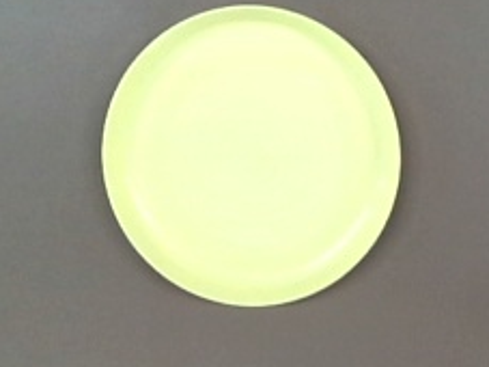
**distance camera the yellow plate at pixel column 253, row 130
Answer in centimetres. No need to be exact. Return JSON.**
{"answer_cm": 52}

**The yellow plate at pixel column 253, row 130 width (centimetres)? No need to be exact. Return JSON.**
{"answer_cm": 19}

